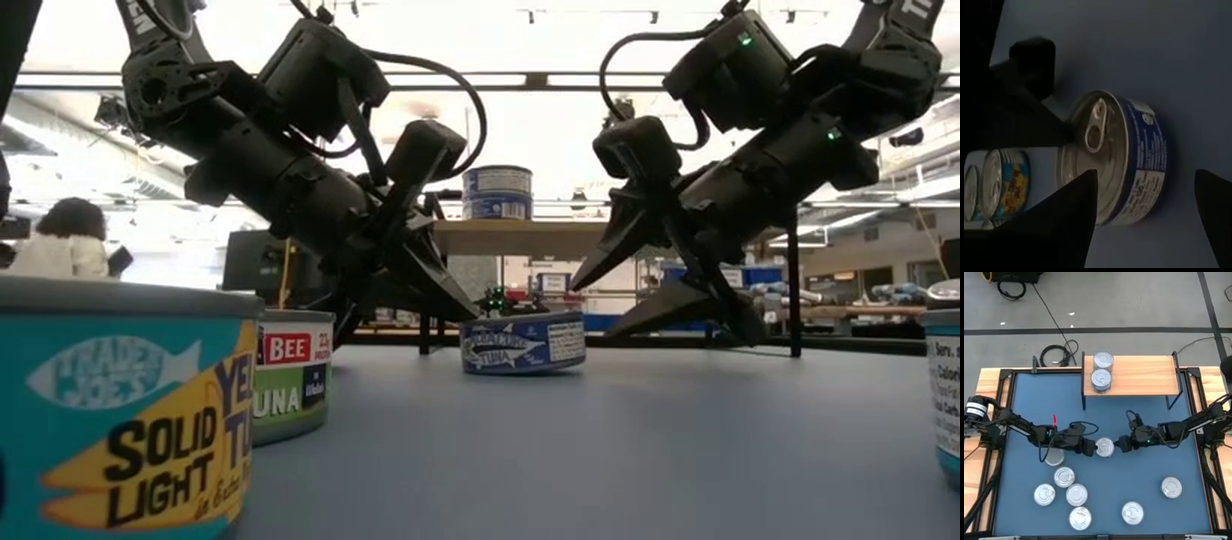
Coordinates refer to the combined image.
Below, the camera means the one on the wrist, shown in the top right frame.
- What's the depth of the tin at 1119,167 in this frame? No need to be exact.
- 13 cm
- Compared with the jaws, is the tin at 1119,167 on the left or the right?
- Left
